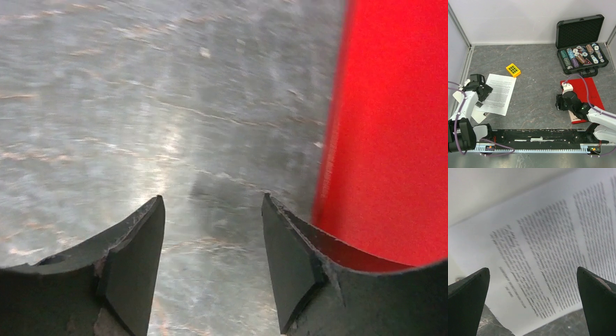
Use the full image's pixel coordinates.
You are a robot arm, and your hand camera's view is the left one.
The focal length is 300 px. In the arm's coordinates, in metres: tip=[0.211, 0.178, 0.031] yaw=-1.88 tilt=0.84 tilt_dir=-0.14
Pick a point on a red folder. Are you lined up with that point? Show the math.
Red folder: pixel (425, 126)
Going straight down, the gripper lands at: (221, 195)
Offset right in the image ≈ 0.105 m
Offset up in the image ≈ 0.038 m
Image right, in the arm's axes = (cos(yaw), sin(yaw)) = (cos(-1.88), sin(-1.88)) = (-0.304, -0.953)
Image up, in the arm's axes = (-sin(yaw), cos(yaw)) = (0.953, -0.304)
Move = offset right × image right + offset up × image up = 0.105 × (-0.304, -0.953) + 0.038 × (0.953, -0.304) = (0.004, -0.112) m
Goal = tip + move = (0.211, 0.178) + (0.004, -0.112) = (0.215, 0.066) m
Distance to move = √(0.004² + (-0.112)²) = 0.112 m
Lined up (within 0.02 m)? 0.112 ≥ 0.02, so no
